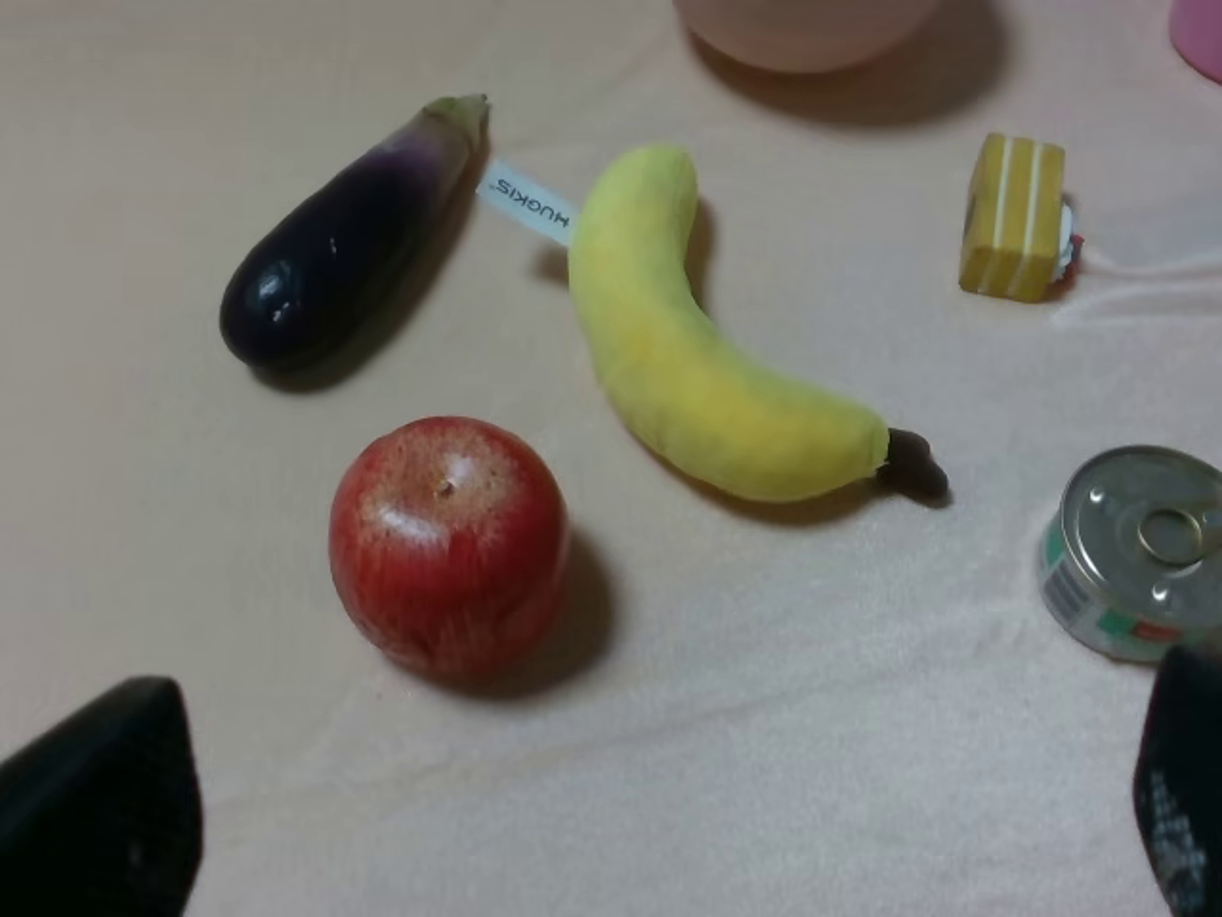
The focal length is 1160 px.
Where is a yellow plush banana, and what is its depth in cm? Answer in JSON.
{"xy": [688, 375], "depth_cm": 38.8}
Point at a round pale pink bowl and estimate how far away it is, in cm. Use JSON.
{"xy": [800, 29], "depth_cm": 48.8}
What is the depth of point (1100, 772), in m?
0.36
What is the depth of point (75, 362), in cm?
45.0
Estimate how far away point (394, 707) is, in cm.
37.5
